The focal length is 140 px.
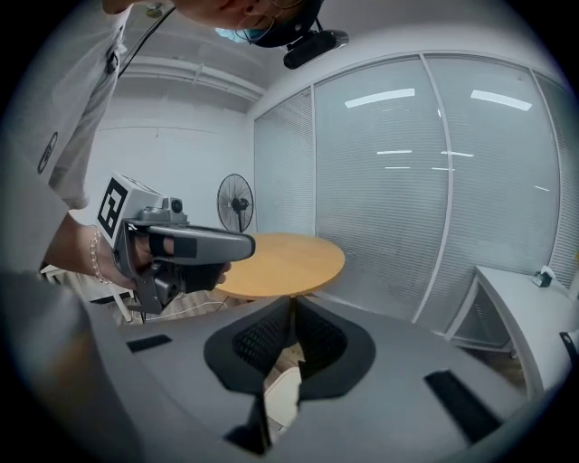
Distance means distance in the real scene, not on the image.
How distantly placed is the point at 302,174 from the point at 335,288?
1.24m

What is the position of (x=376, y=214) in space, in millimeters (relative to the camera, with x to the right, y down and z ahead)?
(641, -125, 959)

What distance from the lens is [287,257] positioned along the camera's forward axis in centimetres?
86.8

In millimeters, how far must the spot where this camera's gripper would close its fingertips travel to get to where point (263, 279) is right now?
563

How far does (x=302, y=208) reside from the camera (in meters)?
1.44

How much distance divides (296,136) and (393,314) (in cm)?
200.2

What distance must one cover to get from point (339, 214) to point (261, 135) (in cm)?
155.7

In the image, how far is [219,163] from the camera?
1670 millimetres

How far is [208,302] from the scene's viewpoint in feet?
4.14

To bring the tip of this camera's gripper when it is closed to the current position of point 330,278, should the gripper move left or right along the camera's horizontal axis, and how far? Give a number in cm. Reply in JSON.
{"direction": "right", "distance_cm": 18.3}

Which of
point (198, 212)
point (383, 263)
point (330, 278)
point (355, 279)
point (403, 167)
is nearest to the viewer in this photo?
point (330, 278)

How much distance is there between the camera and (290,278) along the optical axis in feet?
2.07

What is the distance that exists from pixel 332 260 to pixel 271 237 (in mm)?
682

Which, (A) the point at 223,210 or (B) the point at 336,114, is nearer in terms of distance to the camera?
(B) the point at 336,114

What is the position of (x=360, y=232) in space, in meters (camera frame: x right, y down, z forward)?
(0.557, 0.016, 1.075)

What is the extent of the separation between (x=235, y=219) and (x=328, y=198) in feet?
3.95

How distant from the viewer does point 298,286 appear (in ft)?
1.89

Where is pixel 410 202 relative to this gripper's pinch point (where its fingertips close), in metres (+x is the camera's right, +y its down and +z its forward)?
(0.819, -0.255, 0.666)

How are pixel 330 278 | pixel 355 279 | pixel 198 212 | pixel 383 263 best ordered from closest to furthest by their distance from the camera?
pixel 330 278 < pixel 383 263 < pixel 355 279 < pixel 198 212

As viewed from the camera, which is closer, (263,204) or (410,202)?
(410,202)

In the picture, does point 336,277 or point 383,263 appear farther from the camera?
point 383,263

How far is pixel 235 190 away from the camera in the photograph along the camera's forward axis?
64.26 inches

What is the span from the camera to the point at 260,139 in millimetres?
1705

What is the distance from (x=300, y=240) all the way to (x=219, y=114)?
2179mm

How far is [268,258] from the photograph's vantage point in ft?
2.81

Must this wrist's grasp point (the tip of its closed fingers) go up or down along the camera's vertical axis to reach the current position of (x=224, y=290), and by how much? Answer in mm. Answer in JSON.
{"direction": "down", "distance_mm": 206}

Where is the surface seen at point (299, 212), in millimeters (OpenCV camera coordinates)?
(66, -197, 1480)
